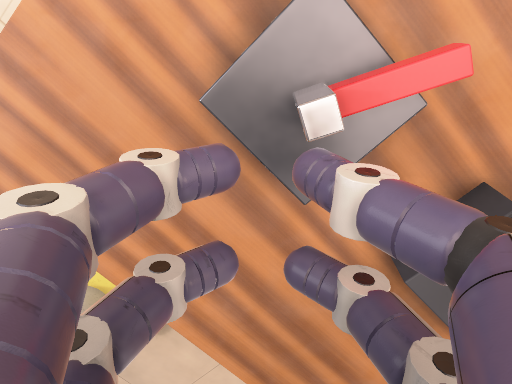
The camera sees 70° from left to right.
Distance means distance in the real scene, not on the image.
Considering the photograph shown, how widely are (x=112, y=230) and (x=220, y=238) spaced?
0.285m

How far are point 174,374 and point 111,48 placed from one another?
5.134 feet

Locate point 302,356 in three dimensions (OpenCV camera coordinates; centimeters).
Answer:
(6.1, 21.6, 47.5)

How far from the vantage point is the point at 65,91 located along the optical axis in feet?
1.150

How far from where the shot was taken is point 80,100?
353 mm

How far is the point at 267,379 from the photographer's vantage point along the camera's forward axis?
49.4 centimetres

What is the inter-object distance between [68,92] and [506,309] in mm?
380

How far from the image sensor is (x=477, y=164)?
36.2cm

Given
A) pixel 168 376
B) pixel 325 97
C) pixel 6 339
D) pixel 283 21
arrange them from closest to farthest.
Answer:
pixel 6 339 → pixel 325 97 → pixel 283 21 → pixel 168 376

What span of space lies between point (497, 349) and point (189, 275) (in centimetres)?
14.2

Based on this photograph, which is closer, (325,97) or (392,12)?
(325,97)

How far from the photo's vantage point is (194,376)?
1.575 meters

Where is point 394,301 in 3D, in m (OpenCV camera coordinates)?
(0.064, 0.050, 0.166)

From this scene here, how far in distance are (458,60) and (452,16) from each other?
0.122 metres

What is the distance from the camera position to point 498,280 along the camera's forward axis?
0.086m

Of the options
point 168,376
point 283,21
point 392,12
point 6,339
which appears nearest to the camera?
point 6,339

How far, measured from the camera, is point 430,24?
314 mm

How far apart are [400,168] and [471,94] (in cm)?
9.1

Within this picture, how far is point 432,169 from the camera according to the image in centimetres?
36.6

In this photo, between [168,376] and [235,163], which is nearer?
[235,163]

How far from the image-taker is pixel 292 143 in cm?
27.9

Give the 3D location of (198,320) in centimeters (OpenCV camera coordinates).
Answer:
(-7.3, 16.2, 45.8)

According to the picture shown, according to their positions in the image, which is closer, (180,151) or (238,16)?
(180,151)
